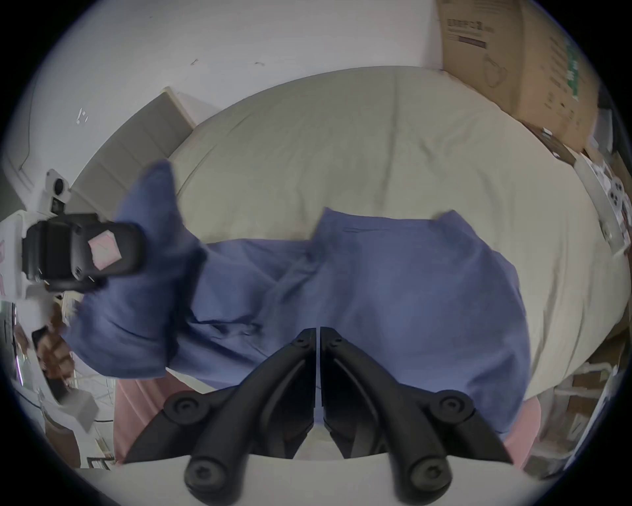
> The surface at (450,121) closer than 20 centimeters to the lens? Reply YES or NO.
NO
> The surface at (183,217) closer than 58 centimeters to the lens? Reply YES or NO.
YES
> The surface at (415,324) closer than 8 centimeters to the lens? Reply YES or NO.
NO
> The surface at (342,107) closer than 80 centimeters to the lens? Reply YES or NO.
YES
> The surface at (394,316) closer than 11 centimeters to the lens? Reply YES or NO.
NO
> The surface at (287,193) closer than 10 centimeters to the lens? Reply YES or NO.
NO
